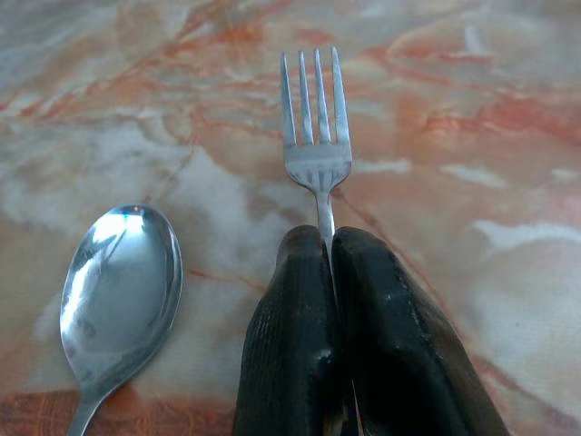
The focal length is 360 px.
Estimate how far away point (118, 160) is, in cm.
18.0
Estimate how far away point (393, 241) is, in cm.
13.0
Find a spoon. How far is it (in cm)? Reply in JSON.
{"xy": [122, 291], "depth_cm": 12.1}
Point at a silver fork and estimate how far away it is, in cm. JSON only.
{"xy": [320, 165], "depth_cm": 13.6}
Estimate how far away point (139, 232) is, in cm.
13.2
